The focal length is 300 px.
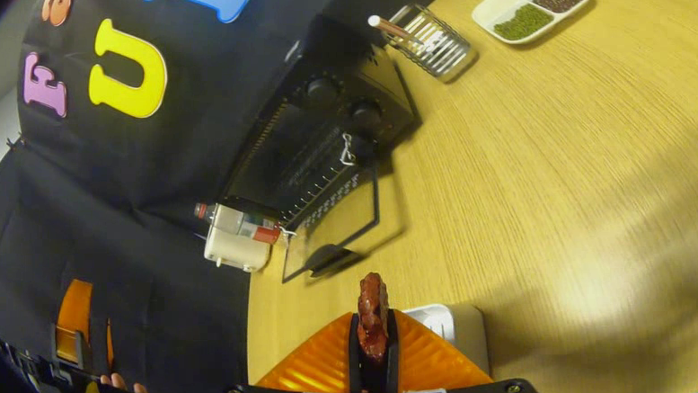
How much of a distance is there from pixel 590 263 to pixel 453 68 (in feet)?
0.938

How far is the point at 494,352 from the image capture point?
6.65 inches

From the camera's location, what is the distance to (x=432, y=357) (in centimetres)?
8.8

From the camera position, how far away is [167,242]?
0.996 meters

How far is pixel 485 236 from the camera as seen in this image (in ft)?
0.729

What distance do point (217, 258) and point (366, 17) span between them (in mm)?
703

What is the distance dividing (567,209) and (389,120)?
0.789 feet

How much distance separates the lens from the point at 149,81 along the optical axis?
581mm

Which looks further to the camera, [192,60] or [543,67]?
[192,60]

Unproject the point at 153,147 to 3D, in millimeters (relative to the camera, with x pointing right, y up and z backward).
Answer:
(-630, 173, -762)

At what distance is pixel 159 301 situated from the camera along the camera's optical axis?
44.76 inches

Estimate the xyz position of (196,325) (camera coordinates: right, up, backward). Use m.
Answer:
(-0.754, -0.702, -1.139)

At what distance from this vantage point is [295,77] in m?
0.284

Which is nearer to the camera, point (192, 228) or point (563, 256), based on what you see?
point (563, 256)

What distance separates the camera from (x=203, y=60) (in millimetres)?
559

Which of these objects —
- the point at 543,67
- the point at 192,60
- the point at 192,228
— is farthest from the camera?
the point at 192,228

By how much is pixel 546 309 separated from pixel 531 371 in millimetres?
54

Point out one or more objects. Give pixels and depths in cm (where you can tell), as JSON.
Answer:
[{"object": "oven", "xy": [321, 135]}, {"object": "pale wooden table", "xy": [599, 162], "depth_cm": 14.9}, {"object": "white dish", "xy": [442, 319]}]
